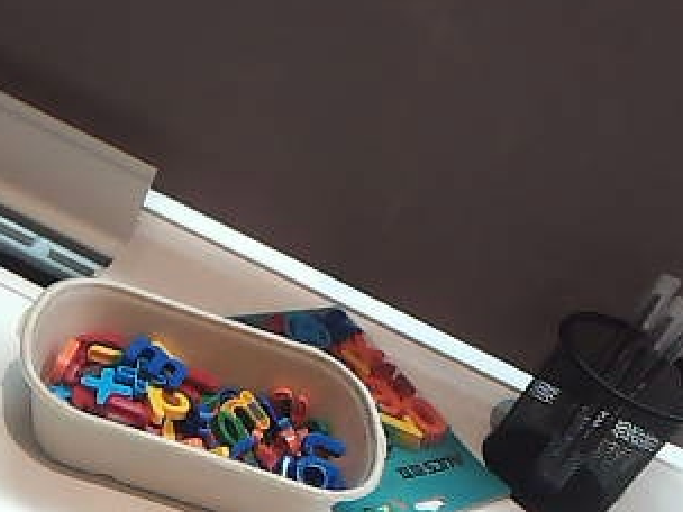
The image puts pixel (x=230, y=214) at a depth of 68.9 centimeters.
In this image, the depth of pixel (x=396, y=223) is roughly 67.1 centimeters.
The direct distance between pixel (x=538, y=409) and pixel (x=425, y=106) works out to 19.2 centimeters.
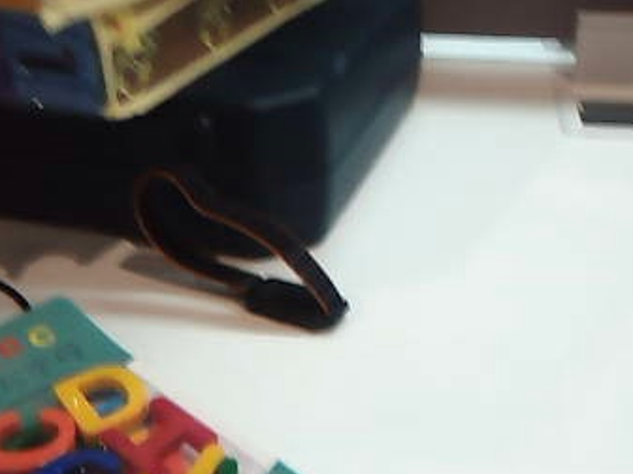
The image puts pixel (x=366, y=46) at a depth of 49.2 centimeters.
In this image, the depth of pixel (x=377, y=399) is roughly 35.9 centimeters.
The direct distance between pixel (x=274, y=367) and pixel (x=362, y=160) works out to 17.2 centimeters.
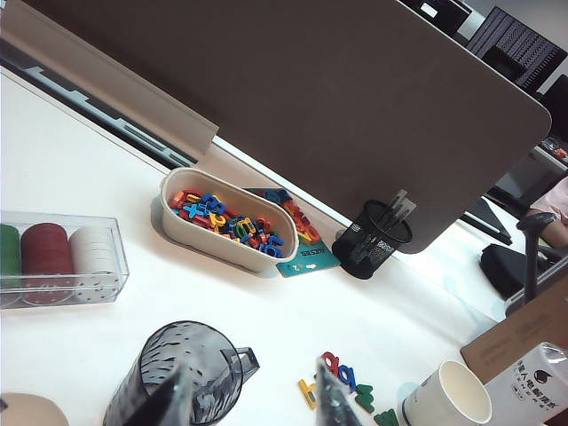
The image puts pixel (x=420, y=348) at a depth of 60.1 centimeters.
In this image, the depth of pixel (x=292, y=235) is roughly 55.6 centimeters.
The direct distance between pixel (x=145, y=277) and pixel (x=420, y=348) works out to 40.7 centimeters.
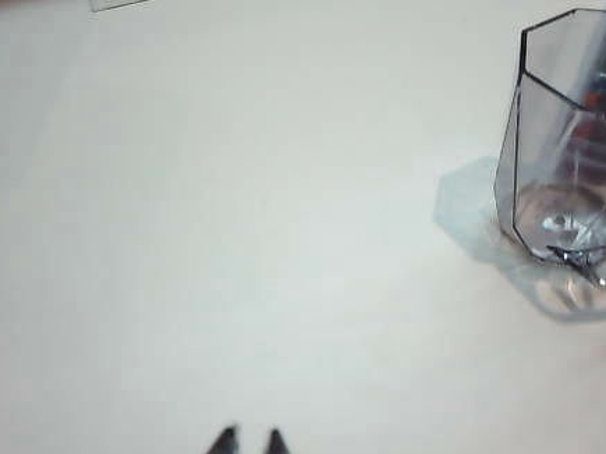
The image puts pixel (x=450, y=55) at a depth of 44.1 centimeters.
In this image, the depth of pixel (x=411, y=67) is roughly 43.4 centimeters.
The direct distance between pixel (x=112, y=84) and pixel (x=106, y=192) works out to 11.0 centimeters.
